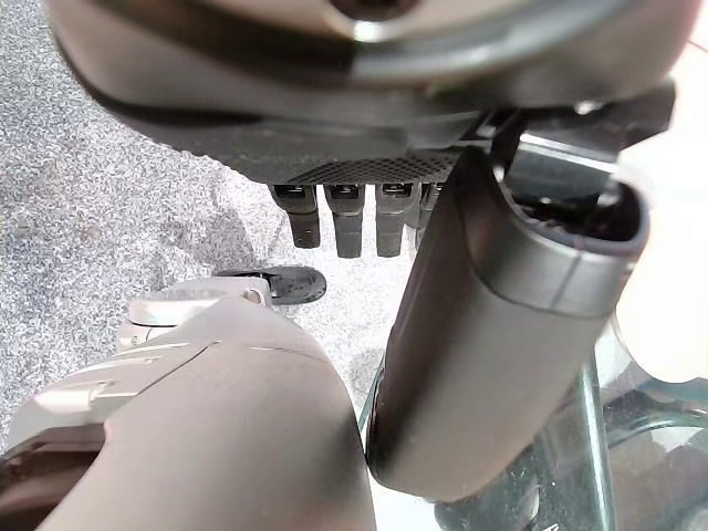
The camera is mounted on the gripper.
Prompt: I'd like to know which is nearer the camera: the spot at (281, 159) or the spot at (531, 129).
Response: the spot at (531, 129)

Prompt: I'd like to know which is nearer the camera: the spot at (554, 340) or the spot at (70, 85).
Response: the spot at (554, 340)

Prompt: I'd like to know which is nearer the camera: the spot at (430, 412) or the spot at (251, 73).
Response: the spot at (251, 73)

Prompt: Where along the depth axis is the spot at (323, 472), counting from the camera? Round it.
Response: approximately 9 cm

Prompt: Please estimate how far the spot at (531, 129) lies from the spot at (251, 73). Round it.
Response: approximately 4 cm

